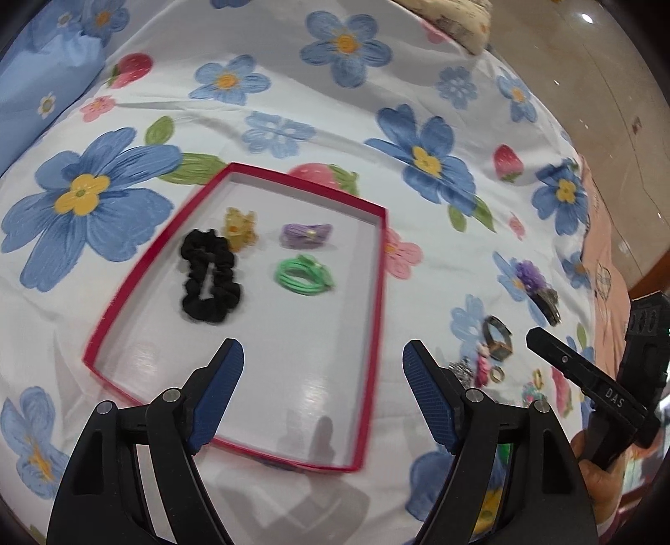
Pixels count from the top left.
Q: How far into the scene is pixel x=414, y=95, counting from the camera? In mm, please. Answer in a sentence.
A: The camera is 426 mm from pixel x=414, y=95.
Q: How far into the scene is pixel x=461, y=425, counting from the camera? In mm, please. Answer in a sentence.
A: The camera is 61 mm from pixel x=461, y=425.
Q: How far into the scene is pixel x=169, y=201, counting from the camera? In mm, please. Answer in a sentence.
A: The camera is 248 mm from pixel x=169, y=201.
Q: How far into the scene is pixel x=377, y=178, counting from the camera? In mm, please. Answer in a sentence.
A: The camera is 384 mm from pixel x=377, y=178.
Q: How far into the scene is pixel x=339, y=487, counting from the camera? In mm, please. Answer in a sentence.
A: The camera is 137 mm from pixel x=339, y=487.
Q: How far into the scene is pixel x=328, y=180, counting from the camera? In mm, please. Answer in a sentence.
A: The camera is 350 mm from pixel x=328, y=180.
